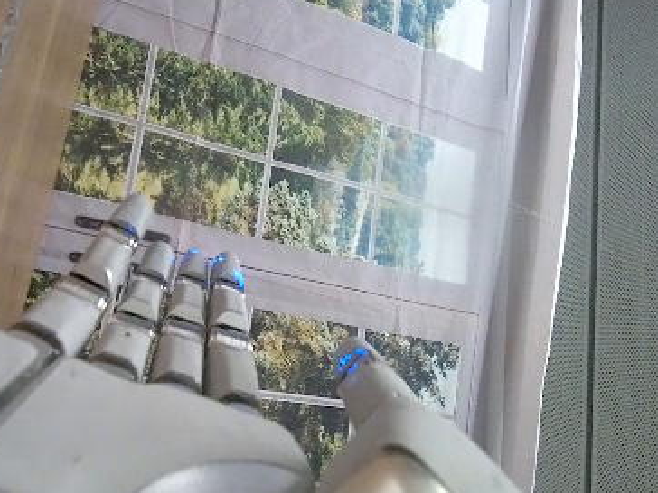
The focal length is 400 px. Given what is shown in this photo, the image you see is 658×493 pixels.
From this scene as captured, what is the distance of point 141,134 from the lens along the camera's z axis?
0.544m

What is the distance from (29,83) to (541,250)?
832 millimetres

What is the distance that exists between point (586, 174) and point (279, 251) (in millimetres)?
1380

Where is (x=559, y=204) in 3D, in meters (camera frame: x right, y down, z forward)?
(0.409, -0.064, 0.875)

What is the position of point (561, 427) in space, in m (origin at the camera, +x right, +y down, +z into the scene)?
(0.715, 0.543, 1.438)

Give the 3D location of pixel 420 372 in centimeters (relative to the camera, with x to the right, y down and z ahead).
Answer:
(14.6, 20.0, 71.6)

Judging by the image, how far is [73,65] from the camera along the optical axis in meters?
0.465

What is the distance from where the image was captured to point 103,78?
532mm

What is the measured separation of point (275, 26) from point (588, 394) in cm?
135.5

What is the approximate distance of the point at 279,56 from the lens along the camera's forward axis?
670 mm

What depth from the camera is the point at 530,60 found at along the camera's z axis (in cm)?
93.3

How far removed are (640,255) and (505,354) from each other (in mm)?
854

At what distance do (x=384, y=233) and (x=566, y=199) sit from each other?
1.260 ft

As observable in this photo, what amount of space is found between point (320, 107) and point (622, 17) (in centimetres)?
147.2

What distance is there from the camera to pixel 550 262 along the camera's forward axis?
0.848m

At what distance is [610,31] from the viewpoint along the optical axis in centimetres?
171.8

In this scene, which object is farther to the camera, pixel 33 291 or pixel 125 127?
pixel 125 127

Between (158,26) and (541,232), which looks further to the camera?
(541,232)

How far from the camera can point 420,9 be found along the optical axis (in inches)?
32.27

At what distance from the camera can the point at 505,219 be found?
0.849 m

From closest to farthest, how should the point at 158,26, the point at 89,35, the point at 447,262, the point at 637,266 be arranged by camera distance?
1. the point at 89,35
2. the point at 158,26
3. the point at 447,262
4. the point at 637,266

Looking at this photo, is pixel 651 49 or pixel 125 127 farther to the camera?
pixel 651 49

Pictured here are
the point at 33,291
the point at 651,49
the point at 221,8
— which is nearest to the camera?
the point at 33,291
